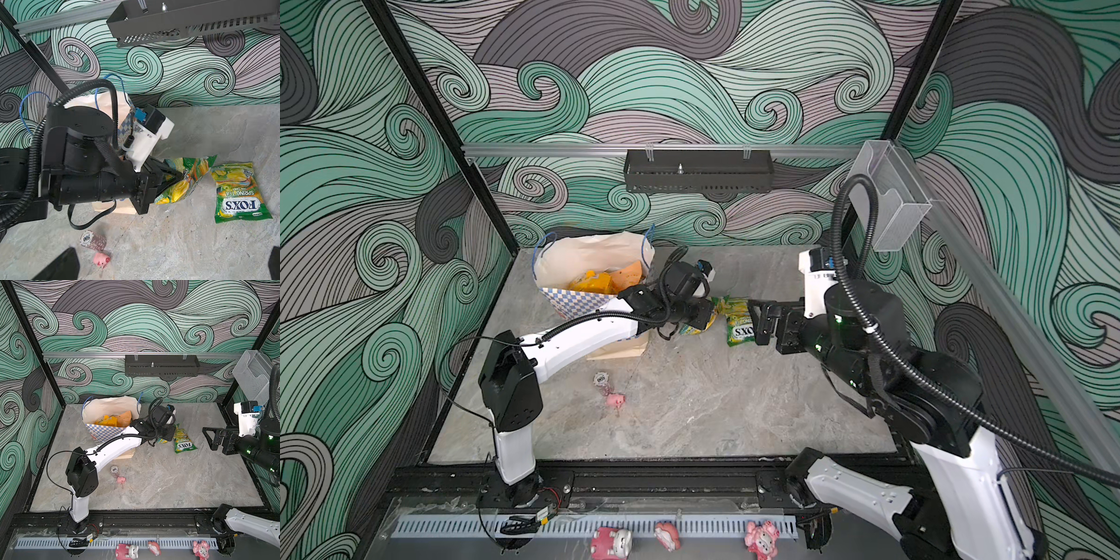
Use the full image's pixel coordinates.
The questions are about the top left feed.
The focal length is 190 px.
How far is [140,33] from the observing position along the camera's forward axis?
0.493 meters

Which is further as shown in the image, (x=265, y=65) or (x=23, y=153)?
(x=265, y=65)

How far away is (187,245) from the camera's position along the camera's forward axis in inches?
19.20

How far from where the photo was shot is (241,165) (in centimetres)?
51.7

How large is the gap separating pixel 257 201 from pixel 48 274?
50.6 cm

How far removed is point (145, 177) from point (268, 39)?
0.549 metres

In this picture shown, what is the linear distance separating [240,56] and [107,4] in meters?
0.440

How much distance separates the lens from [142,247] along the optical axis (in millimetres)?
535

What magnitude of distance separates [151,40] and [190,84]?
30.1cm

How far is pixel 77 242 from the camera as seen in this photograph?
632 millimetres

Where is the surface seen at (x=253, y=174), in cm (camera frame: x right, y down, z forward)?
(31.9, 9.1, 49.4)

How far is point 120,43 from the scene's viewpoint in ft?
1.786

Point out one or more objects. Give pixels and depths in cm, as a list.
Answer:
- crinkly green-yellow plastic candy pouch (183, 180): 36.3 cm

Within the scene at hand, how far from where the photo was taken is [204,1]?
48.6 cm

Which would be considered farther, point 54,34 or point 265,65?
point 54,34

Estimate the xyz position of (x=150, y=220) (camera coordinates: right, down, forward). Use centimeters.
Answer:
(3.7, 22.5, 57.1)

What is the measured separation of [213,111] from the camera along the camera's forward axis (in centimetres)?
72.6

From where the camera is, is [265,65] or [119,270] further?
[265,65]
